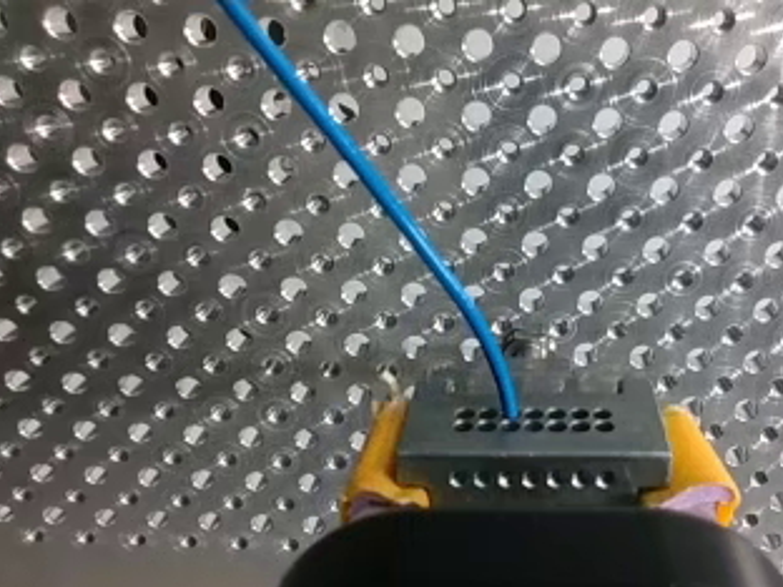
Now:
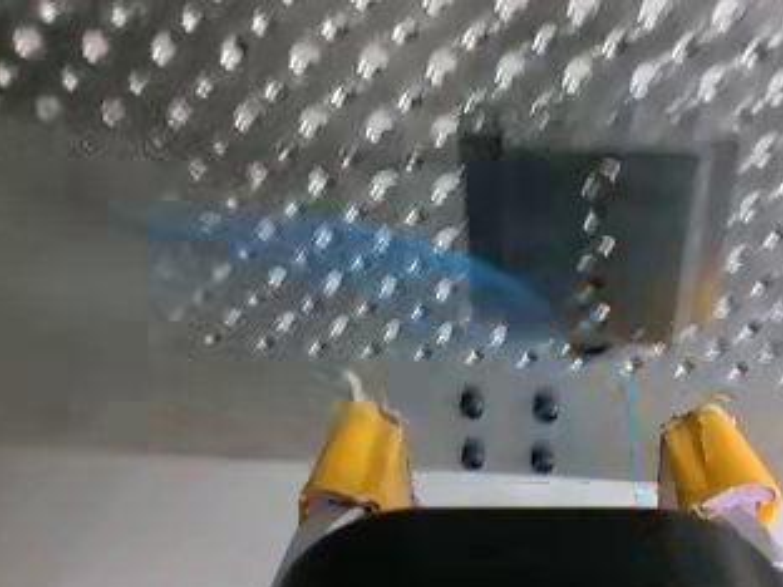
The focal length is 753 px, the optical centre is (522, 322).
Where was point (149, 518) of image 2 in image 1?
out of view
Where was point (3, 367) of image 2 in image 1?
out of view
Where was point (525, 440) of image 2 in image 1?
out of view
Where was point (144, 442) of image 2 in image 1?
out of view
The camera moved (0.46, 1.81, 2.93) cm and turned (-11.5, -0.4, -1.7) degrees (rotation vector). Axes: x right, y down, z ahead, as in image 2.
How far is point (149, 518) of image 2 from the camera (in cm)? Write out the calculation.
Match in image 1: out of view, so can't triangulate
Depth by eye: about 36.2 cm
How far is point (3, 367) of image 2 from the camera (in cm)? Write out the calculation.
Match in image 1: out of view, so can't triangulate
Depth by eye: about 30.1 cm
